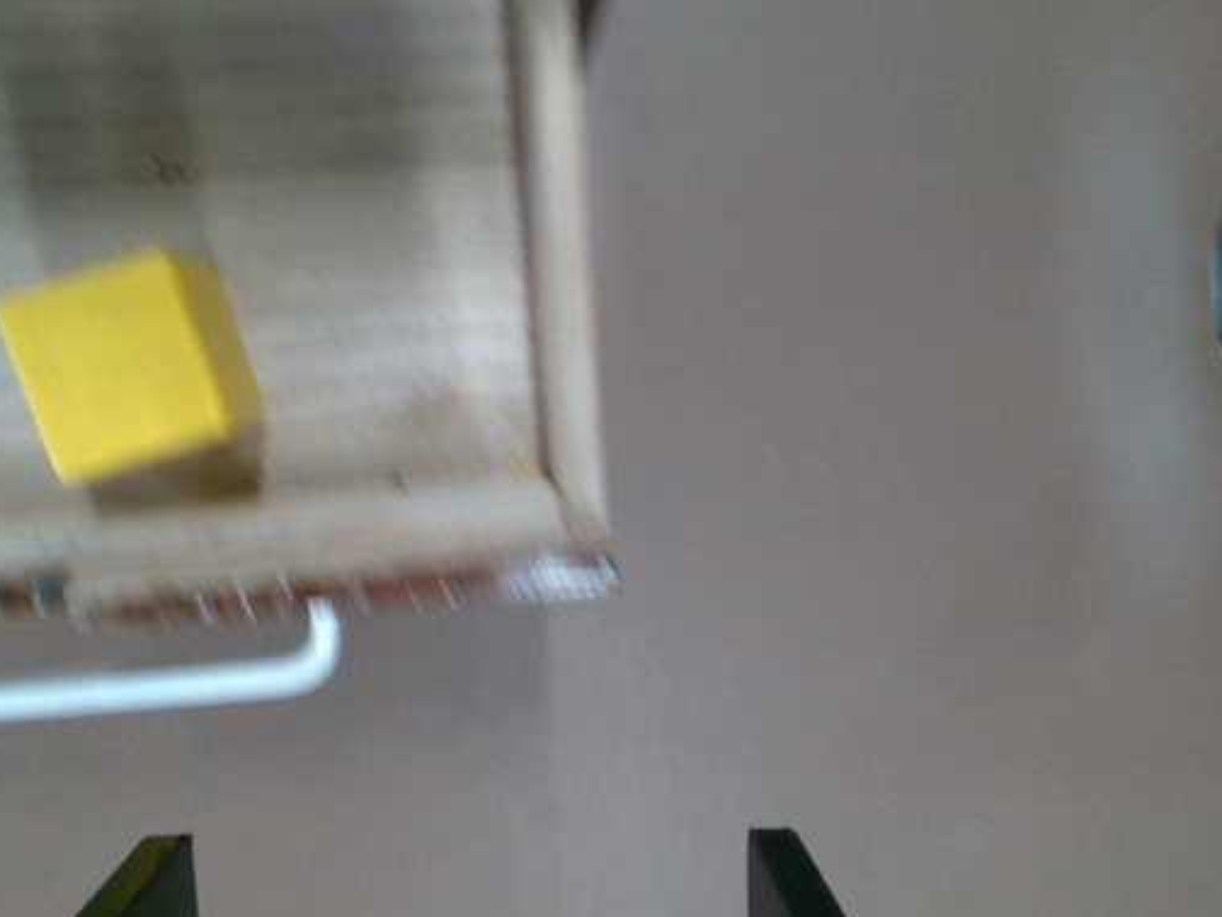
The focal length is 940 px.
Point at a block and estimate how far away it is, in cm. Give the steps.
Pixel: (129, 367)
Edge pixels: (99, 267), (160, 459)
Size in the image = sqrt((160 - 99)^2 + (459 - 267)^2) = 201 px
Physical size: about 5.1 cm
Depth = focal length * physical size / size in the image = 940 * 5.1 / 201 = 23.9 cm
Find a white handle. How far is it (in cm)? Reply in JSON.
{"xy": [47, 697], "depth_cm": 27.5}
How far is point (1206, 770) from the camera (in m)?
0.45
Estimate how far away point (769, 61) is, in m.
0.41
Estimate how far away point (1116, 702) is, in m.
0.45
